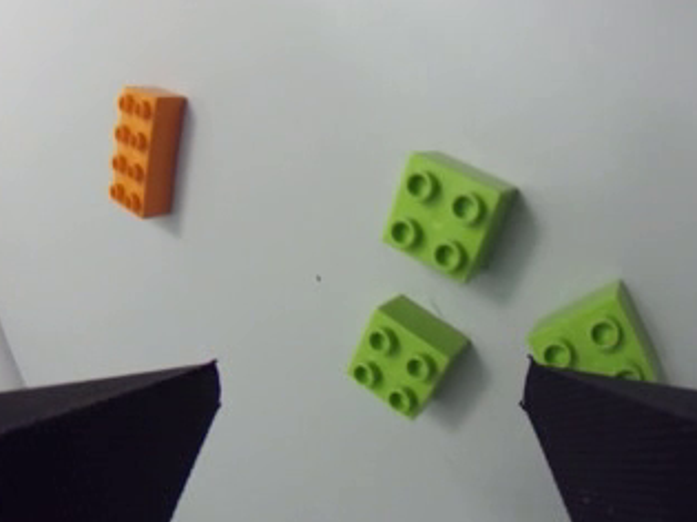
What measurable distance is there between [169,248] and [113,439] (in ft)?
0.68

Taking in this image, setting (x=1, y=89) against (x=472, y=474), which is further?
(x=1, y=89)

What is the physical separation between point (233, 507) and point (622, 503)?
28.2cm

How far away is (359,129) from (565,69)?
3.06 inches

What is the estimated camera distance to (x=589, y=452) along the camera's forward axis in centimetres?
7.7

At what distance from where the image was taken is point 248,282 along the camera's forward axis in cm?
23.1

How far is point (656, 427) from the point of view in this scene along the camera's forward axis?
0.192 feet

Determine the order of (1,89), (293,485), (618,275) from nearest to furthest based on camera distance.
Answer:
(618,275)
(293,485)
(1,89)

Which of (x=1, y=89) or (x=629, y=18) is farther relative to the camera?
(x=1, y=89)

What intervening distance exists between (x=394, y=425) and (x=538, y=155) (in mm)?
123

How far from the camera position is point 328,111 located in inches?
7.35

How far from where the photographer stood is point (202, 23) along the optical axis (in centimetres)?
21.5

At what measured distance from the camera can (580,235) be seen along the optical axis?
145mm

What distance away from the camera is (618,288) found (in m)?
0.13

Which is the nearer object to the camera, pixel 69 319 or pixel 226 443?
pixel 226 443

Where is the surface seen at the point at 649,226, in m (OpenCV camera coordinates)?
(0.091, -0.010, 0.132)

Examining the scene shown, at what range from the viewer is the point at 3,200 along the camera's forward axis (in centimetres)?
42.3

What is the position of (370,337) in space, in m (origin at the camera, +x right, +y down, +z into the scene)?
(0.008, 0.026, 0.172)

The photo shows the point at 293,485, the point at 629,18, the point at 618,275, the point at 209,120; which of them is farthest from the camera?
the point at 293,485

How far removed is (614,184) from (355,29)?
0.351 ft

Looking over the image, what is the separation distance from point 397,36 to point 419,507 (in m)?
0.20

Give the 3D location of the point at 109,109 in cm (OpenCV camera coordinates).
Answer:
(-14.7, -9.1, 27.3)

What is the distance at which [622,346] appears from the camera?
12.7 centimetres
